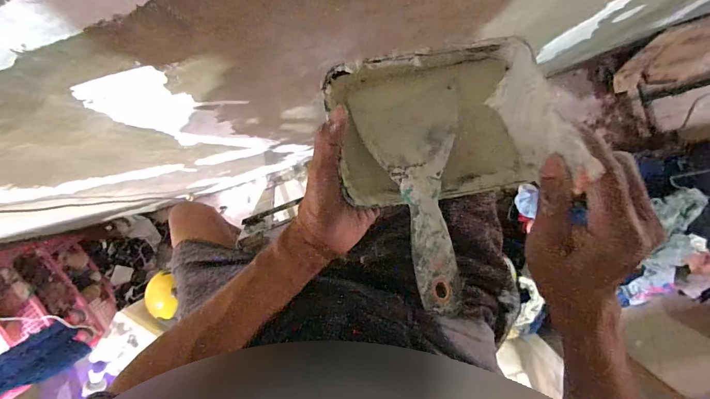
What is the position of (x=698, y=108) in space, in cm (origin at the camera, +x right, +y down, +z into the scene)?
(191.5, -50.8, 211.7)

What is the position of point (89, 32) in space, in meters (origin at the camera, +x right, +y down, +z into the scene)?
(-0.243, -0.153, 0.348)

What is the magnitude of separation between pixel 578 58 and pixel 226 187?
1.932m

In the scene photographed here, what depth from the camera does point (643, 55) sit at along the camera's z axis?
1.916 m

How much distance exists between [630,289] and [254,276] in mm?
1734

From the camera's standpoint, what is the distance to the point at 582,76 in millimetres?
1925

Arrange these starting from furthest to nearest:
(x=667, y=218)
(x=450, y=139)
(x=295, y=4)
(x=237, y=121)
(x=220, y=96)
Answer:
1. (x=667, y=218)
2. (x=237, y=121)
3. (x=220, y=96)
4. (x=295, y=4)
5. (x=450, y=139)

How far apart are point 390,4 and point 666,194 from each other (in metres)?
1.289

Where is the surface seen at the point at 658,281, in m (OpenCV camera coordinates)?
(1.214, 0.328, 1.523)

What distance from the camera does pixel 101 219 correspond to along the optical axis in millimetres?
1930

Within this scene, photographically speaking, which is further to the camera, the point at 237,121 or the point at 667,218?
the point at 667,218

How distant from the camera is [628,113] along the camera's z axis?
6.930 feet

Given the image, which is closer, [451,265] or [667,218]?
[451,265]

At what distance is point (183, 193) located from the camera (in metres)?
1.997

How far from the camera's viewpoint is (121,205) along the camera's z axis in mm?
1875

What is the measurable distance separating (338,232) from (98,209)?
6.387ft

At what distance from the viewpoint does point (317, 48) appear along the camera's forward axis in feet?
1.895

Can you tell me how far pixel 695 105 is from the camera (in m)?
2.108

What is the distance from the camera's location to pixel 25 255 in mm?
1721

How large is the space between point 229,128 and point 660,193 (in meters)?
1.397

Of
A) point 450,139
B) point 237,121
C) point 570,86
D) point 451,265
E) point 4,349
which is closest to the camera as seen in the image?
point 451,265

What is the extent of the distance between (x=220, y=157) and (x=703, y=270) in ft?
6.108

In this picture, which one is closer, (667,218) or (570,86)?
(667,218)
